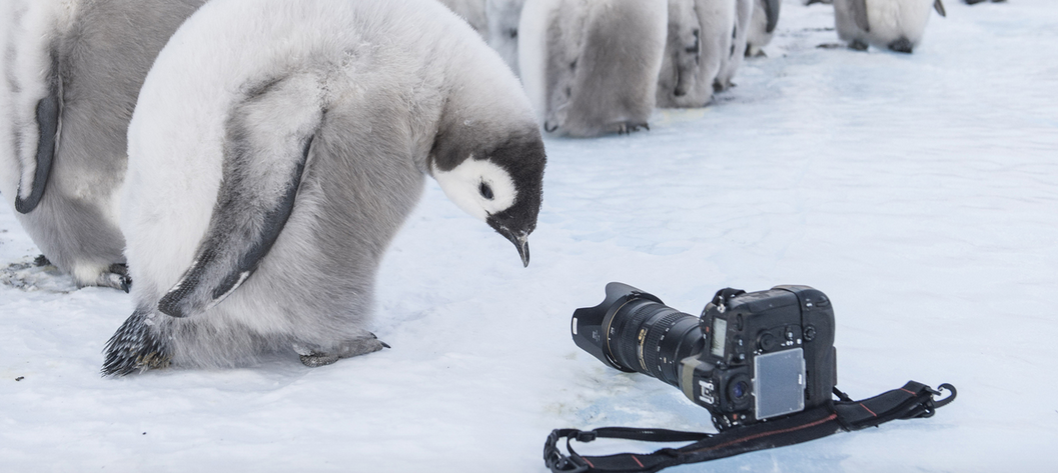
For a two-finger grasp, how wide is the dslr camera at (722,348)?
1) 0.15 m
2) 0.07 m
1) 0.15 m
Find the true width of the lens barrel at (638,333).
1) 0.04 m
2) 0.09 m
2) 0.09 m
Which is bigger in real life, the dslr camera at (722,348) or the zoom ring on lens at (656,342)?
1) the zoom ring on lens
2) the dslr camera
2) the dslr camera
Please tell me the depth of the zoom ring on lens at (656,342) as seen from the camera.
1) 1.39 m
2) 0.70 m
3) 2.77 m
1) 1.39 m
